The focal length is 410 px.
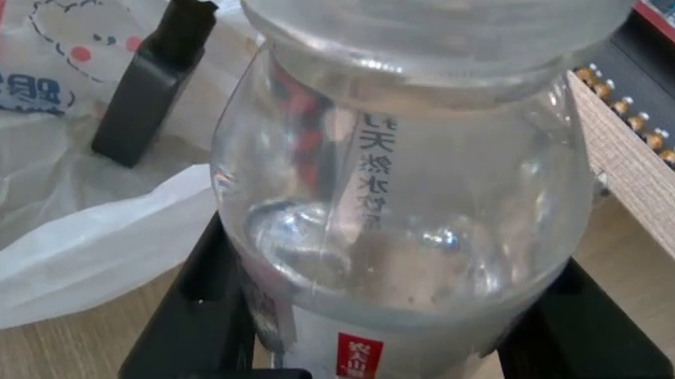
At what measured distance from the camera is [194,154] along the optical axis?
0.365 meters

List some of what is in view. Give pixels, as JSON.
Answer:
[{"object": "clear bottle", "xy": [409, 209]}]

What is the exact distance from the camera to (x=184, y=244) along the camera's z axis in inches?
9.45

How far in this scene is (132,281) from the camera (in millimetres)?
225

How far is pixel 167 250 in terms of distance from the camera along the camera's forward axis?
229mm
